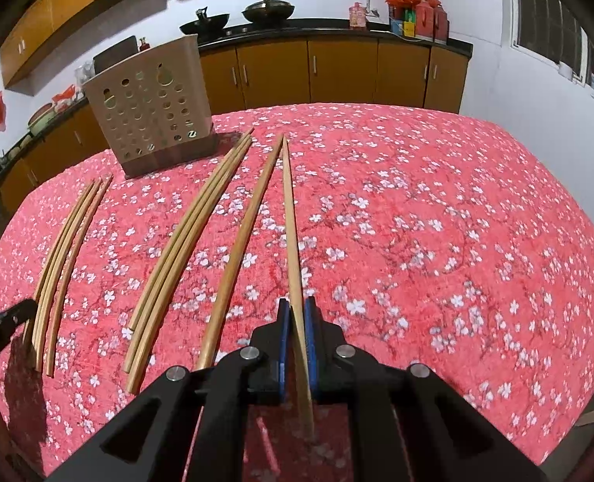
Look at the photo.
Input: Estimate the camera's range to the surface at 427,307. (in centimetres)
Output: I'd estimate 12.4 cm.
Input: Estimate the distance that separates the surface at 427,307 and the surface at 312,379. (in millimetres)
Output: My estimate is 91 mm.
